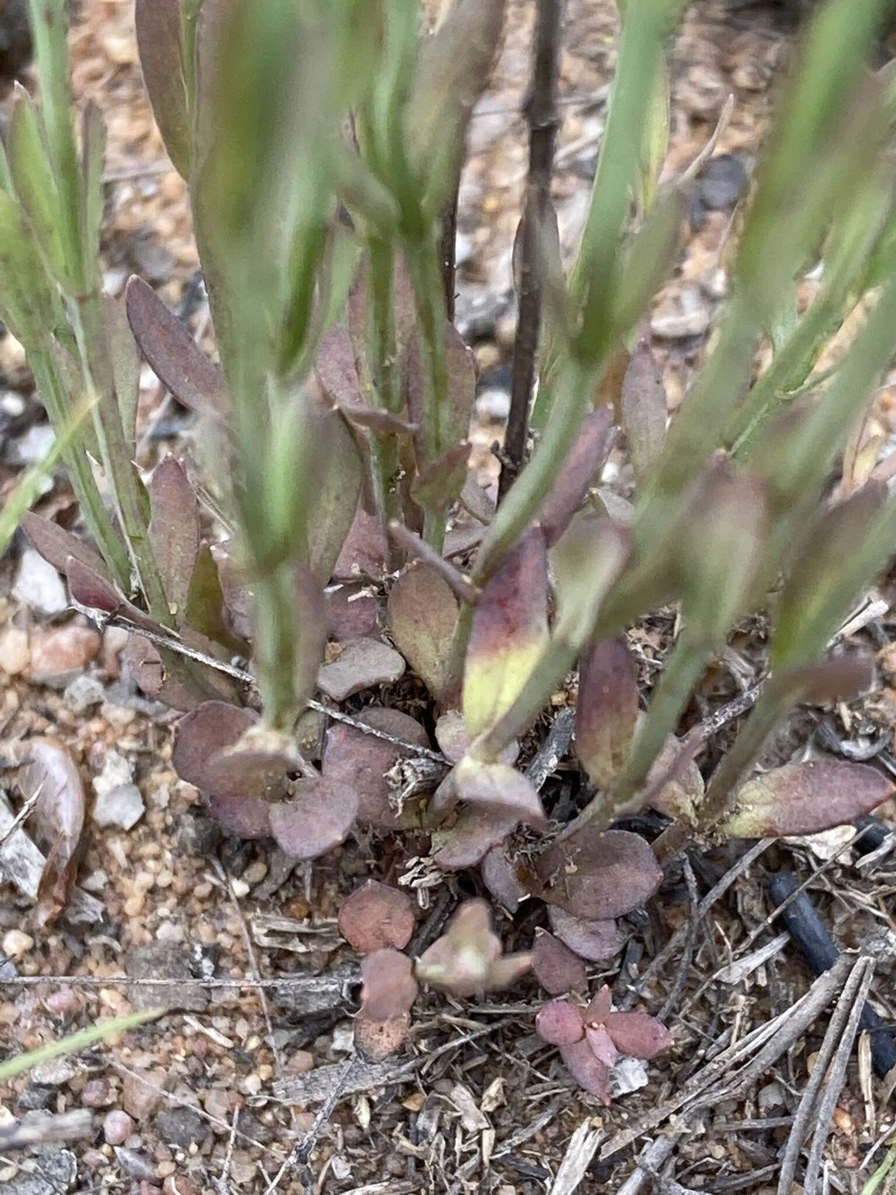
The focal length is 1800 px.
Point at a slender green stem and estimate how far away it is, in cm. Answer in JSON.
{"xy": [117, 453], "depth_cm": 13.8}
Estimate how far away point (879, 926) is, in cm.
15.1
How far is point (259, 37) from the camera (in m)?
0.09
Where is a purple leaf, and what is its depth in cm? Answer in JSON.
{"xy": [507, 635], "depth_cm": 12.0}
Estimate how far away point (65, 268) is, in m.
0.13
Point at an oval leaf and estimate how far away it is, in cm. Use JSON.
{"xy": [424, 624], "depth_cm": 14.1}
